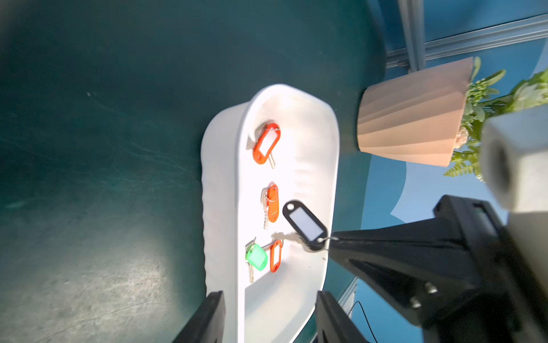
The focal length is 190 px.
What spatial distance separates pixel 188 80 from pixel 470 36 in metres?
0.678

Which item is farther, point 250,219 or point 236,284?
point 250,219

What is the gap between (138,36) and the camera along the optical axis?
0.119 metres

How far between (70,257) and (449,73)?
0.543 metres

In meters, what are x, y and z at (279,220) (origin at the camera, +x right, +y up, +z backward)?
(0.011, -0.052, -0.263)

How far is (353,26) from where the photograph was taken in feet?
1.146

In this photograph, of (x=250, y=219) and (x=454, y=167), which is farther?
(x=454, y=167)

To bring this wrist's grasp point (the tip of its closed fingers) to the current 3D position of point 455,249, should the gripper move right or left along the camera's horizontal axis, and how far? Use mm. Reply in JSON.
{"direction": "right", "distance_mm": 120}

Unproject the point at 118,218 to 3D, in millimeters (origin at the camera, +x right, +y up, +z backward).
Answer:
(-101, -24, -127)

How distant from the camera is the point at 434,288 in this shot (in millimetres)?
116

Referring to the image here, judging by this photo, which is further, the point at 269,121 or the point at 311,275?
the point at 311,275

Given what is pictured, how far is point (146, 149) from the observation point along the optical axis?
13.3 cm

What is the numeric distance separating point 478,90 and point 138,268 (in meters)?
0.544

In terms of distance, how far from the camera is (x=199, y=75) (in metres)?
0.152

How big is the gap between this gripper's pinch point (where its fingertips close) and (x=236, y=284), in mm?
33

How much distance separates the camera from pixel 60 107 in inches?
3.94

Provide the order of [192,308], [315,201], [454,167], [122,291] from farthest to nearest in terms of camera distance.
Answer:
[454,167] → [315,201] → [192,308] → [122,291]

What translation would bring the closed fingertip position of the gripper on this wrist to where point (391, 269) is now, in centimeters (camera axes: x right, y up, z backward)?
(8.6, -1.0, -4.2)

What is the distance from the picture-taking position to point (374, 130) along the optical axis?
0.440 m

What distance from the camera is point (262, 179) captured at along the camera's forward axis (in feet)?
0.731

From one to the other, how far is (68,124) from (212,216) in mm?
95

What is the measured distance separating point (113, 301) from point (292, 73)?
0.268m

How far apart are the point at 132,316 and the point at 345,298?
0.656 m

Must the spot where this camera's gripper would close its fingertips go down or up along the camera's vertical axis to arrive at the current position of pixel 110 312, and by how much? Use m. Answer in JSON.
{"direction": "down", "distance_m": 0.035}

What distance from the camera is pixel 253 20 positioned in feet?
0.599

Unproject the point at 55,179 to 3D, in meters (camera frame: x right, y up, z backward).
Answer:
(-0.116, 0.000, -0.103)

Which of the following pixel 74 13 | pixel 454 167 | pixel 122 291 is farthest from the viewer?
pixel 454 167
